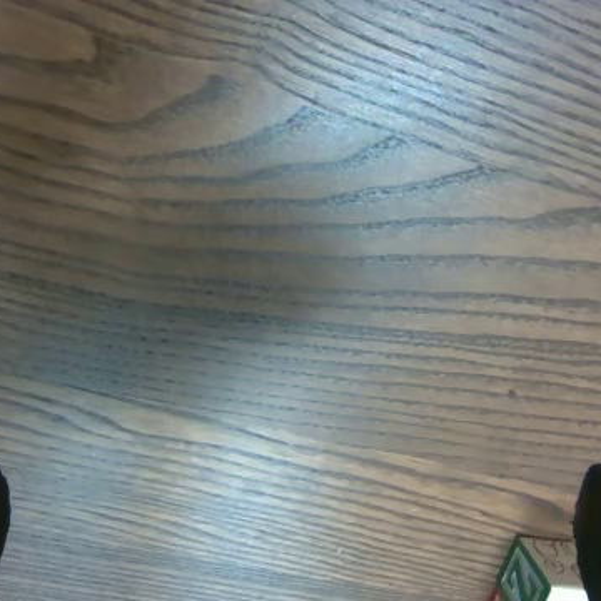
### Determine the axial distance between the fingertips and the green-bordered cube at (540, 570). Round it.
~9 centimeters.

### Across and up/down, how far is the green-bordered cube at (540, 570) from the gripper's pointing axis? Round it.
11 centimeters to the right and 14 centimeters down.

